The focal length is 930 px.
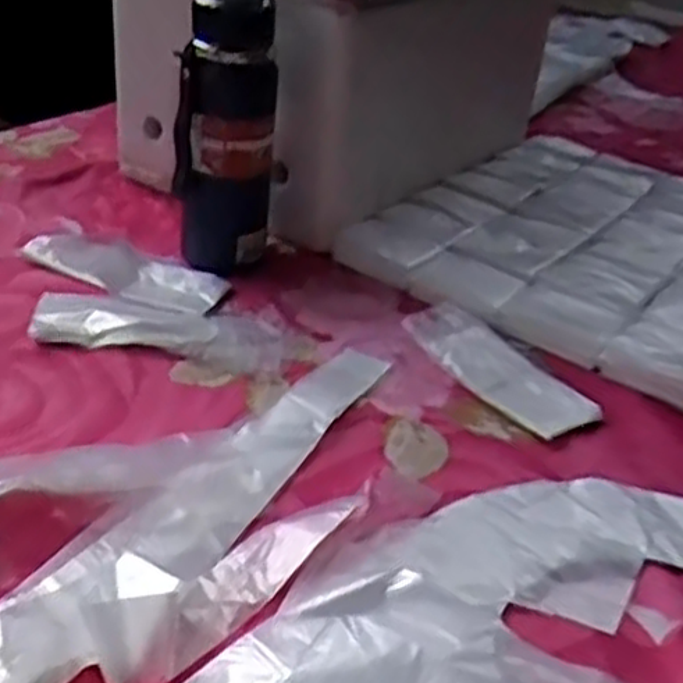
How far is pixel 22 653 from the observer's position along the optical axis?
1.443 feet

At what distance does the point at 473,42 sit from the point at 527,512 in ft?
1.366

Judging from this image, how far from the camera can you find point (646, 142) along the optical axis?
3.840 feet

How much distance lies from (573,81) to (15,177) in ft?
2.712

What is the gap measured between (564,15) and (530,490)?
0.956 meters

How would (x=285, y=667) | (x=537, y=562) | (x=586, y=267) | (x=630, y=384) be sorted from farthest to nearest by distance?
(x=586, y=267) > (x=630, y=384) > (x=537, y=562) > (x=285, y=667)

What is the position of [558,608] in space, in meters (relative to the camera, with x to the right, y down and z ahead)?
(0.122, 0.150, 0.536)

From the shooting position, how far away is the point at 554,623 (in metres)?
0.530

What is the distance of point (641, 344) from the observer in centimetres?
72.1

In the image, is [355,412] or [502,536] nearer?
[502,536]

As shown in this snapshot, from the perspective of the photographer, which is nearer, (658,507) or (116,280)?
(658,507)

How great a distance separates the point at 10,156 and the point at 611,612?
76.5 centimetres

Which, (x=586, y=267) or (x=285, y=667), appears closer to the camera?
(x=285, y=667)

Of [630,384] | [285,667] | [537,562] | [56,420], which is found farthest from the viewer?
[630,384]

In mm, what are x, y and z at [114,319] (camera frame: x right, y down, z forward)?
(-174, -17, 705)

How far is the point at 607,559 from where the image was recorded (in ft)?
1.844

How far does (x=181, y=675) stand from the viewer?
1.522 feet

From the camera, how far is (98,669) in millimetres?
451

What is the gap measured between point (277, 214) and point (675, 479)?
41.8 cm

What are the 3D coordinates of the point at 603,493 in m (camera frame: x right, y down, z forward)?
(0.168, 0.097, 0.612)

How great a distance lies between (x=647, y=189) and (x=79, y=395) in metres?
0.638

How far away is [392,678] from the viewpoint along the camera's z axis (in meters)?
0.455

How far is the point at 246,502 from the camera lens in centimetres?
57.8
